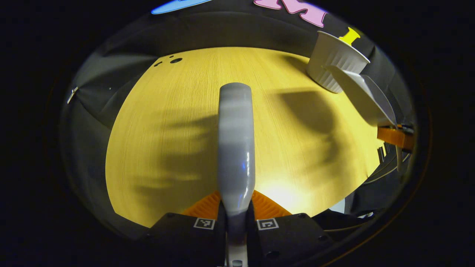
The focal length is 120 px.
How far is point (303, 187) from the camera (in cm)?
17.2
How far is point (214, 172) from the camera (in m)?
0.179
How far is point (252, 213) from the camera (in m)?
0.080
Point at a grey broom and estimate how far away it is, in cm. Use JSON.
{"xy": [236, 148], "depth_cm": 10.4}
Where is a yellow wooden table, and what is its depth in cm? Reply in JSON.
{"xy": [170, 122], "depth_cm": 21.6}
